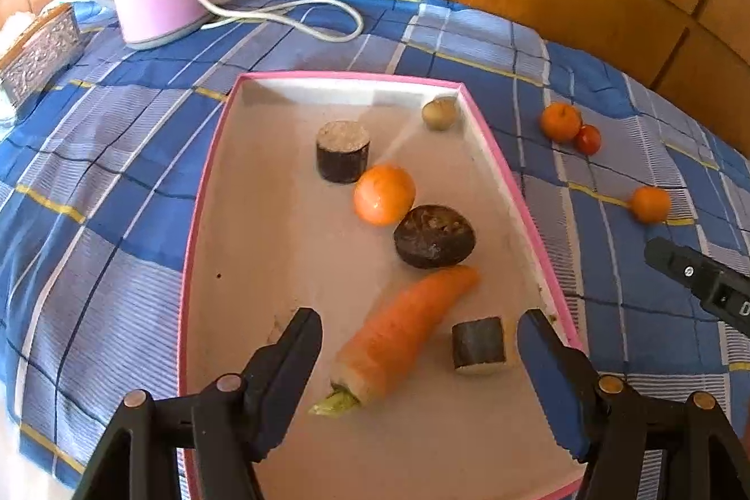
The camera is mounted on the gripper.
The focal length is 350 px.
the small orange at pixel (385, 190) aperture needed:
0.03 metres
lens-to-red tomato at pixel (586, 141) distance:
0.30 metres
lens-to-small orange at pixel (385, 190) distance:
0.19 metres
